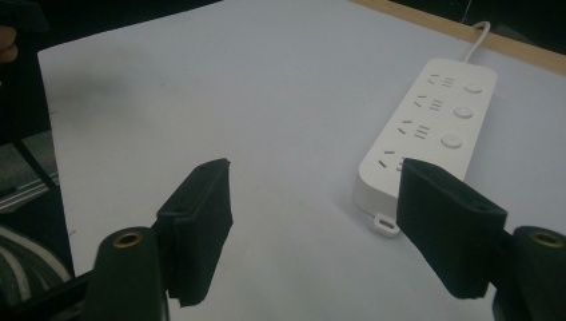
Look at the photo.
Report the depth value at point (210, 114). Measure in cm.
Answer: 32.0
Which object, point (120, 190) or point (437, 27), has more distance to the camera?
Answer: point (437, 27)
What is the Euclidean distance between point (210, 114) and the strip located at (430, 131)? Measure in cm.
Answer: 21.9
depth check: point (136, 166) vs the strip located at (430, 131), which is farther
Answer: point (136, 166)
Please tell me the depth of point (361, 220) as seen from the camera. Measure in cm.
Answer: 21.7
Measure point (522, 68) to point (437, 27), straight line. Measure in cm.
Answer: 16.1
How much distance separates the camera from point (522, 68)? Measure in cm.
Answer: 34.0
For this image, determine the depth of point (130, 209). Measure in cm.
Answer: 23.5
